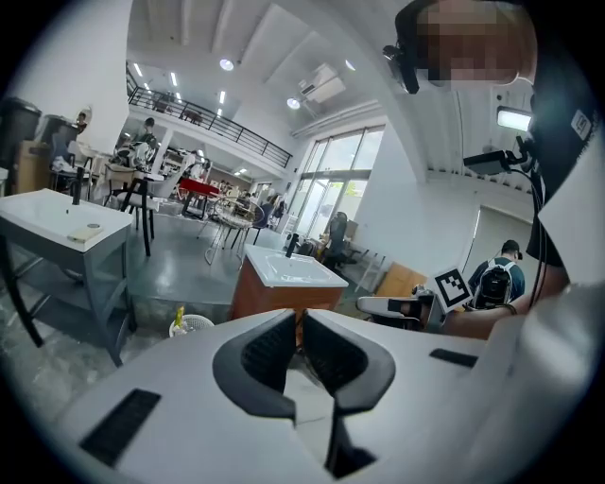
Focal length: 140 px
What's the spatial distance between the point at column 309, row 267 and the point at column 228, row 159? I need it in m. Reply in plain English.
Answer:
It comes to 6.73 m.
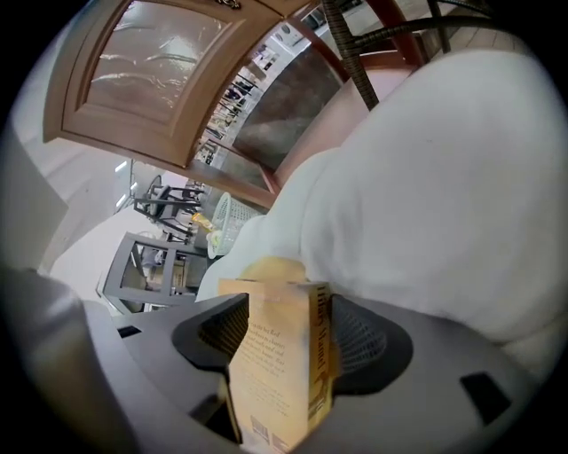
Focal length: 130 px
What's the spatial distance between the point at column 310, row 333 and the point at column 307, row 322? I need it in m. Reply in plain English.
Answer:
It comes to 0.01 m.
